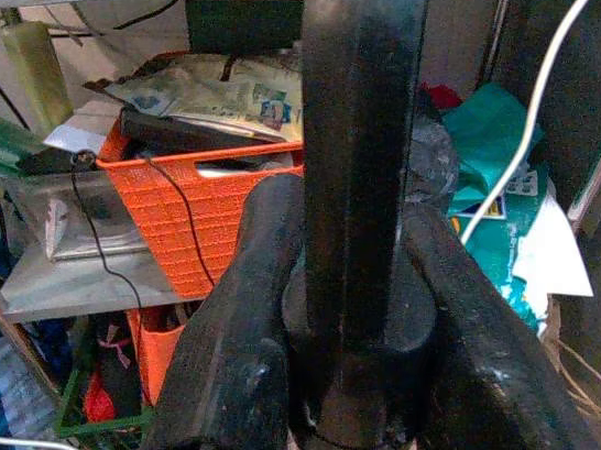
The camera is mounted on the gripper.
Question: Which is nearer in depth, pixel x=394, y=316 or pixel x=541, y=307?
Answer: pixel x=394, y=316

Question: Judge whether pixel x=451, y=283 lies more than 40 millimetres away from the camera.
Answer: yes

Question: Checking: how far is pixel x=319, y=348 from my camera right now? Give it in mm. Leave out the unit.
Answer: 61

Question: Which object, pixel x=168, y=220 or pixel x=269, y=298, has more distance to the camera?
Answer: pixel x=168, y=220

Question: camera to pixel x=153, y=129 distance pls
Give it in mm. Leave out the unit.
Answer: 467

Question: how far is it pixel x=319, y=348 to pixel x=451, y=283
Give it in mm. Leave out the unit.
Answer: 22

